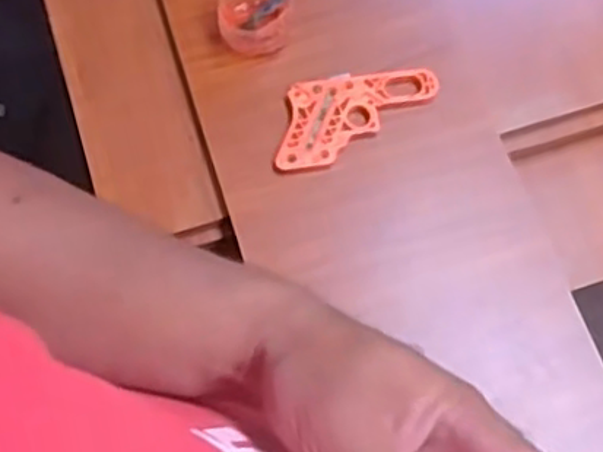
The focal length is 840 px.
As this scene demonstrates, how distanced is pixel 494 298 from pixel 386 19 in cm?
33.1

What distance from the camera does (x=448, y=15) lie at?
93.4 centimetres

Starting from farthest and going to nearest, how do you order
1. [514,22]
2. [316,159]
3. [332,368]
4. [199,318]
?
[514,22] > [316,159] > [199,318] > [332,368]

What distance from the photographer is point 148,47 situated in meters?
0.932

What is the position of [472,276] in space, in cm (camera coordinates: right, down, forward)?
(16.7, 4.9, 82.0)

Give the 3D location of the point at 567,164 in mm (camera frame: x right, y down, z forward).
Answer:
(299, -70, 937)

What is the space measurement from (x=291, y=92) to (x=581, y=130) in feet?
1.063

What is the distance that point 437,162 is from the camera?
859mm

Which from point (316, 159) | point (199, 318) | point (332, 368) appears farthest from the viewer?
point (316, 159)

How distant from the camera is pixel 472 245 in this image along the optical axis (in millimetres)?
826

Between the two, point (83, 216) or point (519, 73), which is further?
point (519, 73)

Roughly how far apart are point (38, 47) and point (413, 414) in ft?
5.226

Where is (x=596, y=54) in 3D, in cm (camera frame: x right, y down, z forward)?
(33.7, -19.6, 94.5)

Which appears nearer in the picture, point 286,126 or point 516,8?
point 286,126

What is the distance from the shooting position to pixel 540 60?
0.932 metres

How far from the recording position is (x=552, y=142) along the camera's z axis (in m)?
0.930

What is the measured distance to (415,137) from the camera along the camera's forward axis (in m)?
0.871

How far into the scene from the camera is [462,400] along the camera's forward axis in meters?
0.302

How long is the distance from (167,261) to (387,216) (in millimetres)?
493

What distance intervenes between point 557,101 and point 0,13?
1235mm

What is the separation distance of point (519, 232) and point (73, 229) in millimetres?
547

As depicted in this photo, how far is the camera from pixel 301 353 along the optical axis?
32.9 cm

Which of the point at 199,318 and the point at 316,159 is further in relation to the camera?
the point at 316,159
